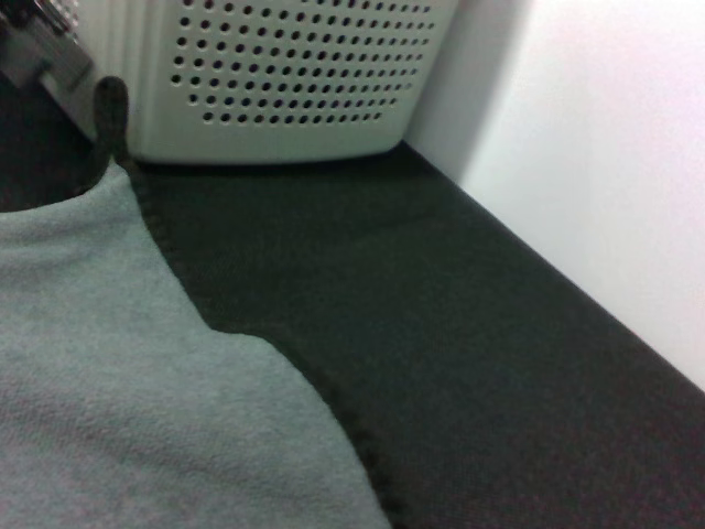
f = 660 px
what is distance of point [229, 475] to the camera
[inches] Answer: 8.9 in
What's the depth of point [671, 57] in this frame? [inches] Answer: 13.9 in
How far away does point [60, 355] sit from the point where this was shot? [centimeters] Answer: 24.3 cm
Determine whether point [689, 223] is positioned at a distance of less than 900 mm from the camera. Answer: yes
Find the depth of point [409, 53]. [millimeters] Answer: 415 mm
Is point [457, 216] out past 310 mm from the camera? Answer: yes
